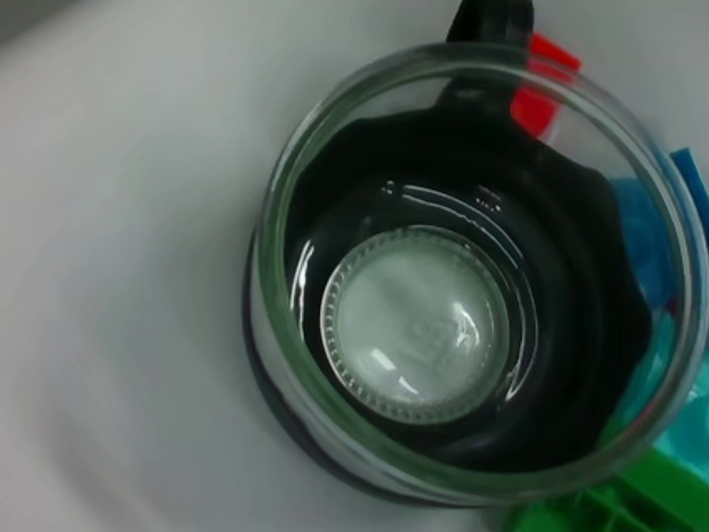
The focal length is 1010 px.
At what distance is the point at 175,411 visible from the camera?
0.619 ft

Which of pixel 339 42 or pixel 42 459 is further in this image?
pixel 339 42

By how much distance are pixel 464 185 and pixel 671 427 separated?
6.4 cm

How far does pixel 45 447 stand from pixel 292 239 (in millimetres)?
58

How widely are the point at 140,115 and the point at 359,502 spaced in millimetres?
87

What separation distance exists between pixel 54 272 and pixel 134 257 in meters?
0.015

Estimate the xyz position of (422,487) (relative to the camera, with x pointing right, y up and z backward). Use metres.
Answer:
(0.010, -0.034, -0.153)

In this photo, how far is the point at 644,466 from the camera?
7.63 inches

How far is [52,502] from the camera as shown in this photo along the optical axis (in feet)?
0.591

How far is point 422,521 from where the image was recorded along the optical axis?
0.634 ft

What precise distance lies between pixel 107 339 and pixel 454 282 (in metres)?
0.070

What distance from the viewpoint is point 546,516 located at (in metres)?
0.192

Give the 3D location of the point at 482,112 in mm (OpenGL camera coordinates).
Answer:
(24, 28, -188)

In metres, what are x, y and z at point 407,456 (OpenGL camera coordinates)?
(0.008, -0.029, -0.152)

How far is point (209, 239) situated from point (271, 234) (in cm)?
4.3

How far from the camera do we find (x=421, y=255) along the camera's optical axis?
0.680ft

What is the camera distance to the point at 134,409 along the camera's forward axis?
0.187m

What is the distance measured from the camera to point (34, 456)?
0.595 feet

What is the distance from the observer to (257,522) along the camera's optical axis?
0.186 metres
